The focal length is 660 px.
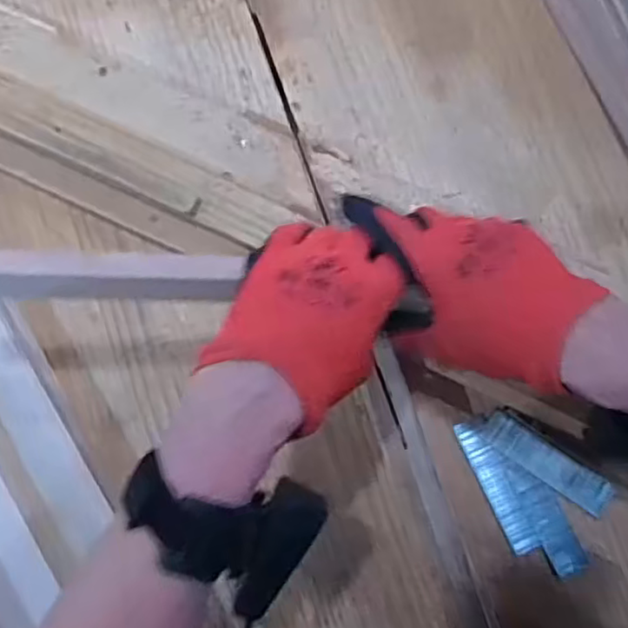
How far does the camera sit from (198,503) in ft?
1.021

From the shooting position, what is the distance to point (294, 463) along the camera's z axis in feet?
1.857

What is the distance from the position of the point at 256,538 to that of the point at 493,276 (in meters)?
0.185

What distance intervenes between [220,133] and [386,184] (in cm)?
15.3

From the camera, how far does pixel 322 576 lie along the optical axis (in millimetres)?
558

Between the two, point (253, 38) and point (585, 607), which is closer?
point (585, 607)

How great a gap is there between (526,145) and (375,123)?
133mm

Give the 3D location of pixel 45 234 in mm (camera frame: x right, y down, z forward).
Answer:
(-249, -74, 633)

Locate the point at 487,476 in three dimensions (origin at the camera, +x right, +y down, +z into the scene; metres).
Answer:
(0.145, 0.136, 0.545)

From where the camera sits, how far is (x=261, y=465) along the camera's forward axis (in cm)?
32.4

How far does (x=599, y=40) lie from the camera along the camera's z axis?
1.683ft

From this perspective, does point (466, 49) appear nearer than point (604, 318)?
No

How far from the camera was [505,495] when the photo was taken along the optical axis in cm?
54.1

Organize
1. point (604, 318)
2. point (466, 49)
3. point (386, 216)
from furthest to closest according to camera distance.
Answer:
point (466, 49)
point (386, 216)
point (604, 318)

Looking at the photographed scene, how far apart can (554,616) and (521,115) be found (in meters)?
0.421

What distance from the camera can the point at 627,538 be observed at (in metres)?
0.523

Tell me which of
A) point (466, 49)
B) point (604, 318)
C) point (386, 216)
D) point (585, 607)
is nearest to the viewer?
point (604, 318)

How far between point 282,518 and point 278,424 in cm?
6.1

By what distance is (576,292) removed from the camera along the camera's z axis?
0.348 m

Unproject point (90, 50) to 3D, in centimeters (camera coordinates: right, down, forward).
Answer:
(-20.5, -24.3, 62.6)

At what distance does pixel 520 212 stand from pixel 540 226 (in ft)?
0.069

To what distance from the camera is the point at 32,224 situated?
63.6 cm
